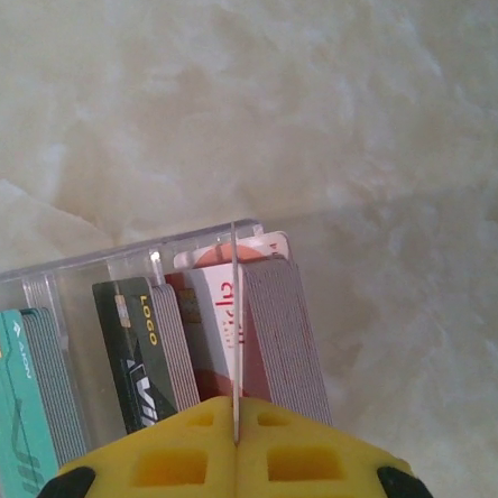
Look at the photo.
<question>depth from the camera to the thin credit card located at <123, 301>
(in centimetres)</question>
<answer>14.2</answer>
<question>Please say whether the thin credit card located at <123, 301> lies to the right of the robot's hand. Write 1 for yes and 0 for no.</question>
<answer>0</answer>
